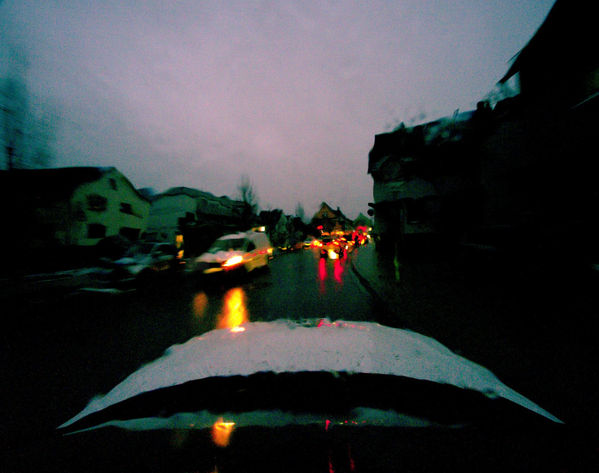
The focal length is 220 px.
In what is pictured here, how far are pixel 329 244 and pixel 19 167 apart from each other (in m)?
15.3

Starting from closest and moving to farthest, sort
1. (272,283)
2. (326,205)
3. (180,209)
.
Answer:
(272,283), (180,209), (326,205)

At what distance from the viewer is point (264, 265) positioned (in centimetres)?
1027

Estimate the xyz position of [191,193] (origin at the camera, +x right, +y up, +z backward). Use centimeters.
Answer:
(-1898, 694, -3797)

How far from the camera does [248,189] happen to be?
1938 centimetres

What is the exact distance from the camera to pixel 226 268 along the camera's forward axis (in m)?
8.21

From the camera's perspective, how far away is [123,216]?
26.0m

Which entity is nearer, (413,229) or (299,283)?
(299,283)

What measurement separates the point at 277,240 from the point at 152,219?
22.2 m

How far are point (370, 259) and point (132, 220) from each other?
93.2 ft

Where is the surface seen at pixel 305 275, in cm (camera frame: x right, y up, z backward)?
(7, -155, -868)

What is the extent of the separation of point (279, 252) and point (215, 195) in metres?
24.3

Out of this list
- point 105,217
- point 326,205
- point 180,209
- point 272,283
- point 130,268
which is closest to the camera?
point 272,283

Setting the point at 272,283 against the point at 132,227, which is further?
the point at 132,227

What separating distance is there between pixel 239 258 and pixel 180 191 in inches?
1340

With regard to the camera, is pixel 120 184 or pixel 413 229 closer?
pixel 413 229

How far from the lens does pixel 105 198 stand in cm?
2382

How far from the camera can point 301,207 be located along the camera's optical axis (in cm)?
3262

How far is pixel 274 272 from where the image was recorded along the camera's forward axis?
9.79 metres

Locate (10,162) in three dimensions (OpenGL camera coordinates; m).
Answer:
(-7.31, 1.78, -5.59)

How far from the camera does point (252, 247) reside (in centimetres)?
929

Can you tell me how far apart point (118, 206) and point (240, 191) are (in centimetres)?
1679

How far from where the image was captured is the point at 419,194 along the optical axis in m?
15.9
